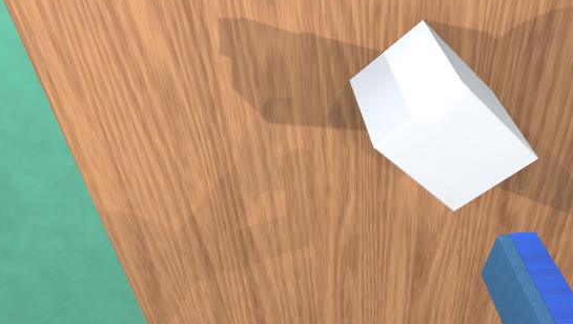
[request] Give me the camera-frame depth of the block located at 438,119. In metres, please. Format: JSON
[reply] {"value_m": 0.200}
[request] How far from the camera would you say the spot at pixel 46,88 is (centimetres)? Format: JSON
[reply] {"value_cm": 22.3}
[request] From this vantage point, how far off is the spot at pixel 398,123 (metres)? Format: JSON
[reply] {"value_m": 0.202}
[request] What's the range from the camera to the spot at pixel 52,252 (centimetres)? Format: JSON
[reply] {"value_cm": 117.5}
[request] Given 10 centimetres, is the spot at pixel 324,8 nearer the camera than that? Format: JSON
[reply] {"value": false}
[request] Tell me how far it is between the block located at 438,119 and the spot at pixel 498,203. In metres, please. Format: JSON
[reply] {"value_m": 0.118}
